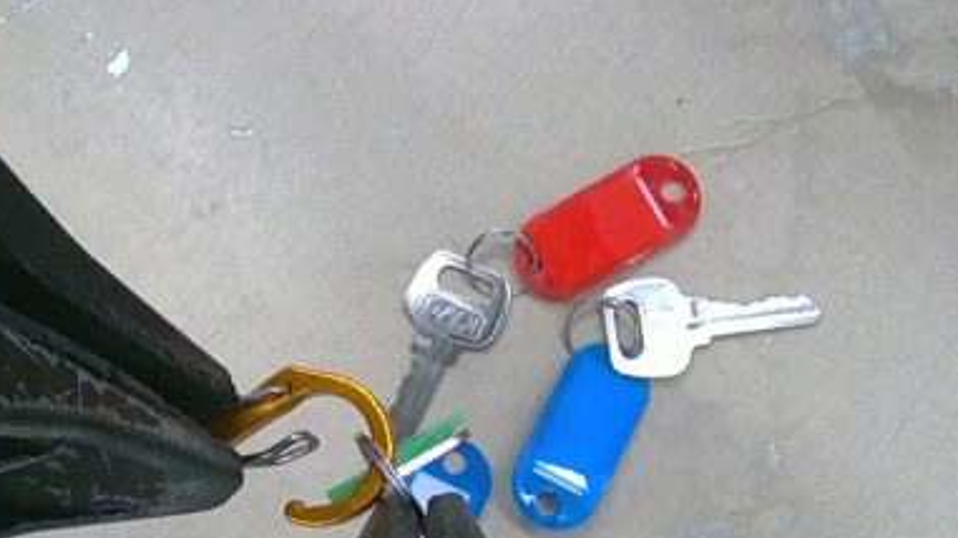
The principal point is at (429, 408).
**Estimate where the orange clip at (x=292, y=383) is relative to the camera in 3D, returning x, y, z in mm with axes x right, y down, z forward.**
(-20, -4, 144)

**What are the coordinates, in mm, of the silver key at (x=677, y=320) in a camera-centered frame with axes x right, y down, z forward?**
(61, -21, 242)

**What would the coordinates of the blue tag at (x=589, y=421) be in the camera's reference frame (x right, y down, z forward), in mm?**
(39, 3, 240)

